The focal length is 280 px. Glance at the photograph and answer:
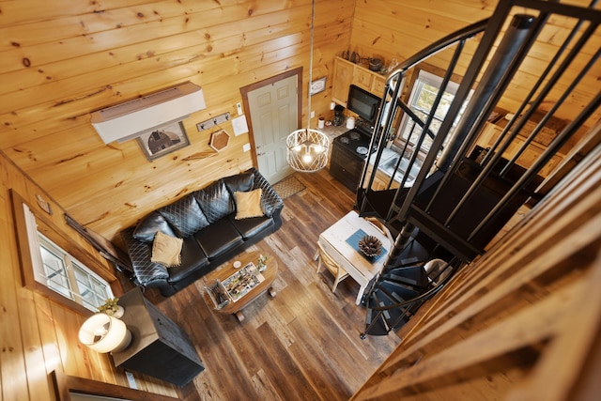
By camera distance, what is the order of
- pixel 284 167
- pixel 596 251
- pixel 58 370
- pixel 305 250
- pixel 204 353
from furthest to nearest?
pixel 284 167
pixel 305 250
pixel 204 353
pixel 58 370
pixel 596 251

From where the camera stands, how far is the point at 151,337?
2383 mm

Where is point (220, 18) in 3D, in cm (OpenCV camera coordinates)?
(-90, -205, 313)

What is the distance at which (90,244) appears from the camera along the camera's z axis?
3383 millimetres

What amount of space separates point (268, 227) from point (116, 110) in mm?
2494

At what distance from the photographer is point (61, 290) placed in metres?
2.45

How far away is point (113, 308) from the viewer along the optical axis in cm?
241

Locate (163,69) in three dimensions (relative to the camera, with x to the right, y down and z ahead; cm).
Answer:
(-152, -146, 308)

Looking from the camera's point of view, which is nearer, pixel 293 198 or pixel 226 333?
pixel 226 333

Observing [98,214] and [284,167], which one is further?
[284,167]

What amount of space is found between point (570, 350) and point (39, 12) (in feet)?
11.5

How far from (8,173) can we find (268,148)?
3.18 meters

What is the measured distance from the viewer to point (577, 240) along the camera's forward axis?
0.40 m

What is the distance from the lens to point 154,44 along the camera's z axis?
2.89 metres

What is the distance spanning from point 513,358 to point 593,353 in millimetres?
261

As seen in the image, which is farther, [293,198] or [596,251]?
[293,198]

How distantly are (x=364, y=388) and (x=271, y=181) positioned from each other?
13.9 ft

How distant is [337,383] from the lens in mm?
3230

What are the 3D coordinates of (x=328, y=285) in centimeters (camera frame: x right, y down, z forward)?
(40, 125, 405)

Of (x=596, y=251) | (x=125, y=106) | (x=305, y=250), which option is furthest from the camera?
(x=305, y=250)

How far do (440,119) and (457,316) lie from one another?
12.4 feet

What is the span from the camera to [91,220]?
3.47 meters

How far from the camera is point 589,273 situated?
0.99 ft
